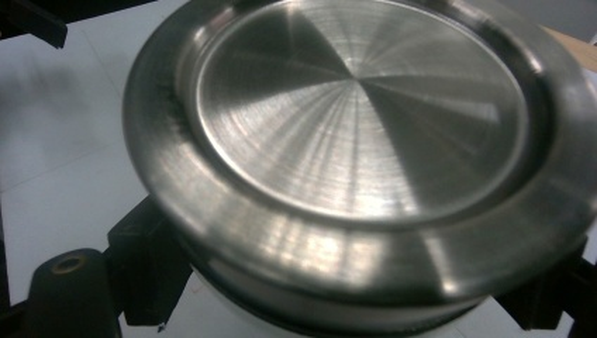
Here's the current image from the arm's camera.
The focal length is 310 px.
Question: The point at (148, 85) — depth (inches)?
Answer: 3.3 inches

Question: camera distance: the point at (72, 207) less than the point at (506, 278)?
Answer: Nope

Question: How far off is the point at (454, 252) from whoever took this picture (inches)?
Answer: 2.5 inches

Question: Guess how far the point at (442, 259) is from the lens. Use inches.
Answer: 2.4 inches

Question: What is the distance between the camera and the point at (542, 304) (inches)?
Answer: 2.9 inches

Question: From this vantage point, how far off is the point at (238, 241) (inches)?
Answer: 2.4 inches

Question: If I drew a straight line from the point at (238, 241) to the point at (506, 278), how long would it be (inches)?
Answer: 2.1 inches

